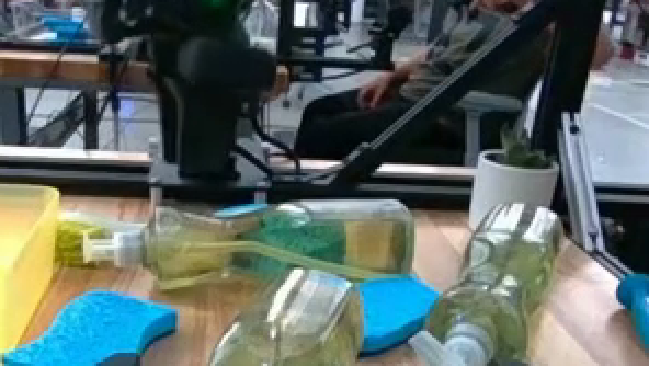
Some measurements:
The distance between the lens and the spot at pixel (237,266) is 58 centimeters.
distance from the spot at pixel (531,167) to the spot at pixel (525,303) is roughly 28 centimeters
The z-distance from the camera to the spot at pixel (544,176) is 73 centimeters.
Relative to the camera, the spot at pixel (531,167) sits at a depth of 77 centimeters.
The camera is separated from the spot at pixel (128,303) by 48 centimeters.
